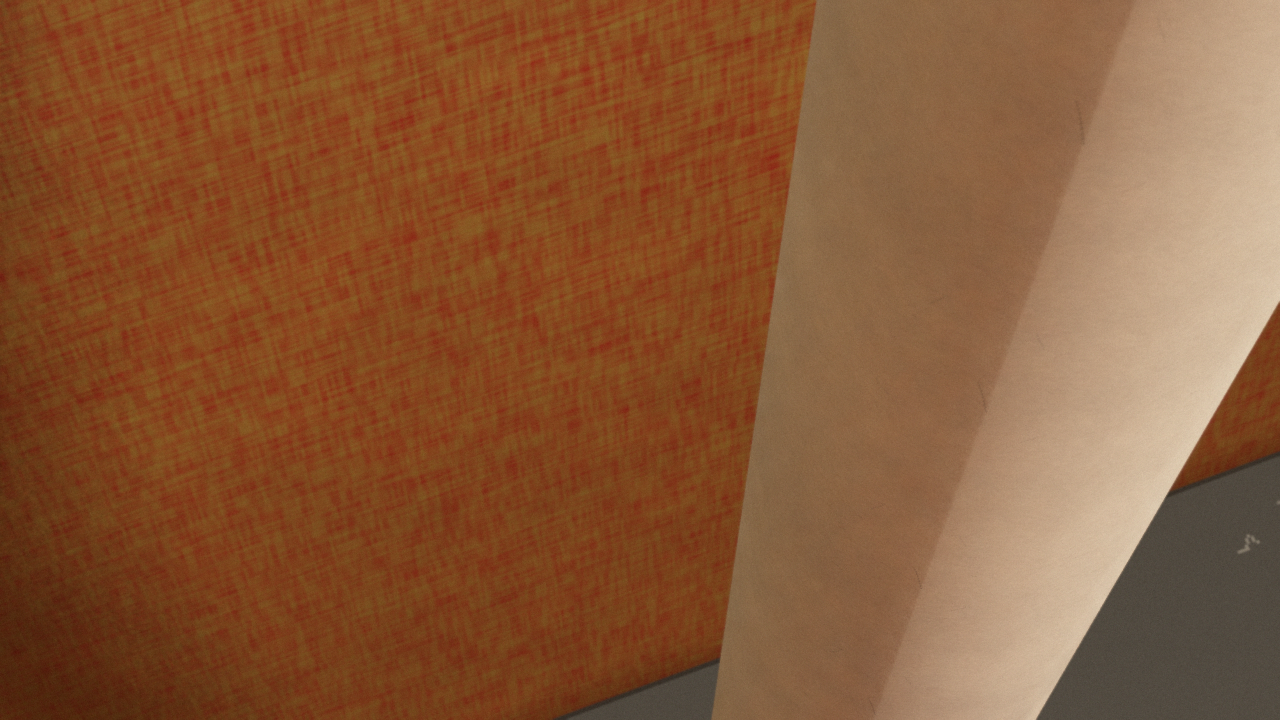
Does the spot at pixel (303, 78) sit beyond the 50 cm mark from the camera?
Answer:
Yes
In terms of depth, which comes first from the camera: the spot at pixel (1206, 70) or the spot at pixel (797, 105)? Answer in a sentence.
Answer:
Of the spot at pixel (1206, 70) and the spot at pixel (797, 105), the lower depth value goes to the spot at pixel (1206, 70).
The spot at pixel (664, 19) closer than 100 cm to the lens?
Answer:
Yes
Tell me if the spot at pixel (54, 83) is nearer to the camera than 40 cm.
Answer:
No
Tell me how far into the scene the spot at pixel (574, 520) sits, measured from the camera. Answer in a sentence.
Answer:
The spot at pixel (574, 520) is at a depth of 110.3 cm.
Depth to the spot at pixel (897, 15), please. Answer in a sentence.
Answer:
From the viewpoint of this photo, the spot at pixel (897, 15) is 23.9 cm away.
